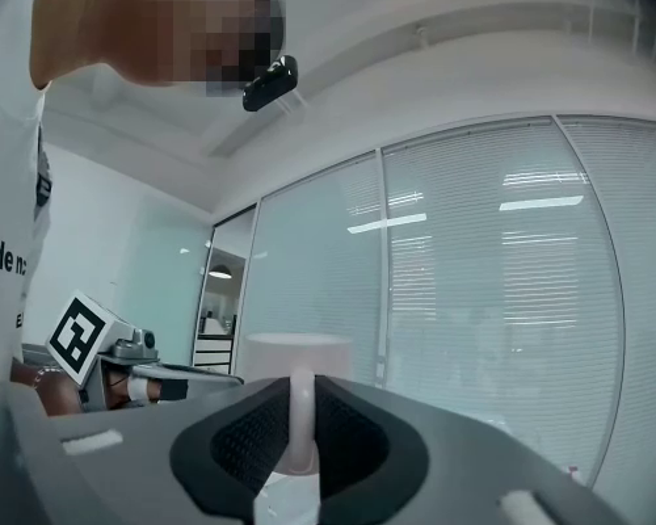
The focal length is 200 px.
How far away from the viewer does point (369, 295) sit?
3.453 feet

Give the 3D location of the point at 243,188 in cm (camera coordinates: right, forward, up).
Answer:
(-101.2, 224.0, 92.3)

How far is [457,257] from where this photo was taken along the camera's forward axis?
2.902ft

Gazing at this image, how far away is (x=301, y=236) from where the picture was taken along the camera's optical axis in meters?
1.475

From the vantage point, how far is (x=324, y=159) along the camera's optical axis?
158.2cm

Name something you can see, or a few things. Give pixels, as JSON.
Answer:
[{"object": "cup", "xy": [329, 357]}]

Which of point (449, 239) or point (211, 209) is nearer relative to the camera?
point (449, 239)

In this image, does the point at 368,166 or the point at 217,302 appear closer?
the point at 368,166

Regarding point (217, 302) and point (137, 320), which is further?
point (217, 302)

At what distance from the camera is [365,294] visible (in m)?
1.066

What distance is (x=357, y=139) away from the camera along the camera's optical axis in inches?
57.29

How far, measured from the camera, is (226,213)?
2.310 m

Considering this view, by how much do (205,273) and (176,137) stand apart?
6.672 ft

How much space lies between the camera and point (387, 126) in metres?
1.333

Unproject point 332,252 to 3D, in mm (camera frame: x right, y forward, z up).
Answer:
(30, 1274, 64)

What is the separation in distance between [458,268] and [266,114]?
2.796 meters

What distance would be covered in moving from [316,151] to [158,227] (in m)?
2.010

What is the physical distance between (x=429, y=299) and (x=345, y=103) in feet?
6.310
